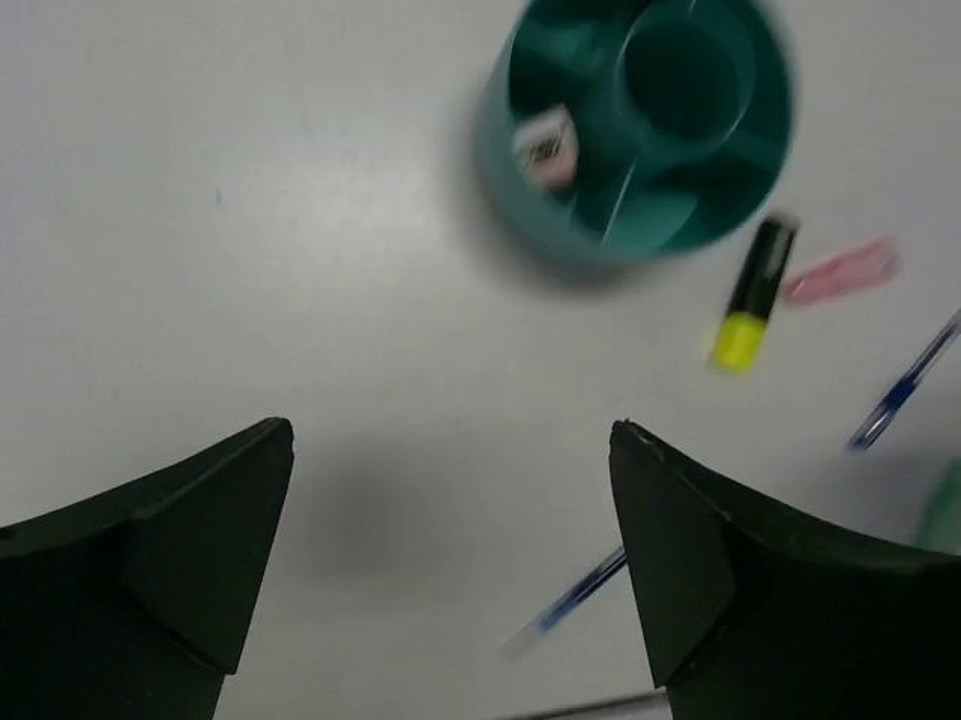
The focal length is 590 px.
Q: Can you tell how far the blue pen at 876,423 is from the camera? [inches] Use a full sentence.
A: Looking through the camera, the blue pen at 876,423 is about 16.4 inches away.
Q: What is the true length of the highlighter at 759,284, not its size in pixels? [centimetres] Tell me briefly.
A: Tip to tip, the highlighter at 759,284 measures about 10.7 centimetres.
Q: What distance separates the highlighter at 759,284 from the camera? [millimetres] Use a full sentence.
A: The highlighter at 759,284 appears at a camera distance of 376 millimetres.
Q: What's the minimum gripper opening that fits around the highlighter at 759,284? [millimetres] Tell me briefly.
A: The estimated width of the highlighter at 759,284 is 26 millimetres.
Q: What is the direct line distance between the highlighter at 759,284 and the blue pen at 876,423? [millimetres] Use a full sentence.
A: The direct distance between the highlighter at 759,284 and the blue pen at 876,423 works out to 146 millimetres.
